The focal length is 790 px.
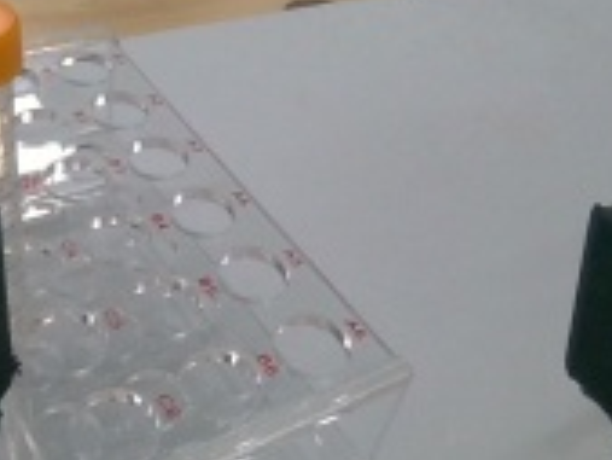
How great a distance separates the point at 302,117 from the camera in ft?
1.204

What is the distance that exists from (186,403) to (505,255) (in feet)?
0.639

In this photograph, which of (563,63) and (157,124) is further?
(563,63)

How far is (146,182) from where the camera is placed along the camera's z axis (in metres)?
0.205

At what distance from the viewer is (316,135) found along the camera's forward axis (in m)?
0.358

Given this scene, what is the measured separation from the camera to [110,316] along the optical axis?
170mm

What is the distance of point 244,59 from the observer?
0.395 meters

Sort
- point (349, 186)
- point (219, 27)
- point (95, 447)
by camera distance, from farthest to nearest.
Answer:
1. point (219, 27)
2. point (349, 186)
3. point (95, 447)

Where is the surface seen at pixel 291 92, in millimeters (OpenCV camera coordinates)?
(-8, -66, 381)

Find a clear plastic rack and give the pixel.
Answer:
(204, 353)

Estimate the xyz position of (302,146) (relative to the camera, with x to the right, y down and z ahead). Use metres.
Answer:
(-0.003, -0.037, 0.349)

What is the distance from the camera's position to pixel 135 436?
15.0 cm

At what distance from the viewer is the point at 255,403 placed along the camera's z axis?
0.161 meters

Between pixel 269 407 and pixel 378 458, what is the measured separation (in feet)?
0.294

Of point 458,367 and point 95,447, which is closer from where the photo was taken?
point 95,447

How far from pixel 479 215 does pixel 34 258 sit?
0.685 feet

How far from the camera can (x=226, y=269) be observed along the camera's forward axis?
7.40 inches

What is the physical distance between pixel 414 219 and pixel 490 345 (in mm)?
66
